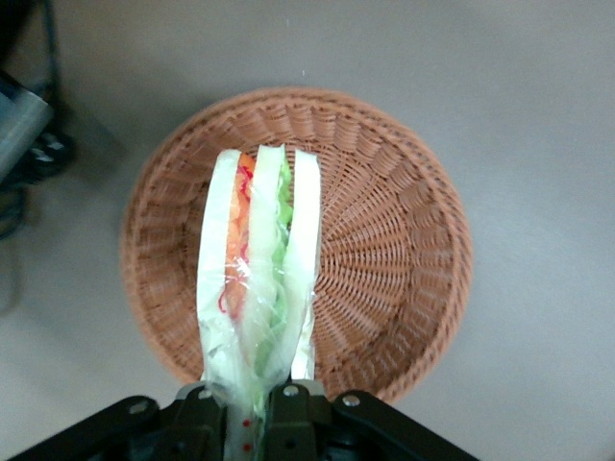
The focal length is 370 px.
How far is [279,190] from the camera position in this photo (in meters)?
0.154

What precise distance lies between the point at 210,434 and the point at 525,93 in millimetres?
356

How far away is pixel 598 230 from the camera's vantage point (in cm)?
34.0

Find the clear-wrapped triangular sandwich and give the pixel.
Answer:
(258, 279)

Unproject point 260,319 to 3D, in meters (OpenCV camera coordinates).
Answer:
(-0.017, 0.028, 0.127)

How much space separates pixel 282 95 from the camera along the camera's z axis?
28.1 cm

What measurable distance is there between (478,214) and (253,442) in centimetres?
30.1

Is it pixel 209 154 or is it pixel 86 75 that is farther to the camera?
pixel 86 75

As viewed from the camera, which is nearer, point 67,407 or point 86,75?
point 86,75

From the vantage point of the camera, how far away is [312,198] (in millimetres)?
152

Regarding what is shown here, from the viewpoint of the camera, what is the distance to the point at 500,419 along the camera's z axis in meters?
0.382

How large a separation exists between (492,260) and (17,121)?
41.2 centimetres

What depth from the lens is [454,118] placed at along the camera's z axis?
12.93 inches

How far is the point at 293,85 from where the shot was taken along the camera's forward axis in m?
0.331

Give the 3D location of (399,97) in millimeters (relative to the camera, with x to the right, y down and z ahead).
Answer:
(79, -122, 328)

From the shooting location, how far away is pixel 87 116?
0.348 metres

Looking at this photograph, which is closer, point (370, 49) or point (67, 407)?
point (370, 49)

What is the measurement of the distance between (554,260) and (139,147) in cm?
40.5
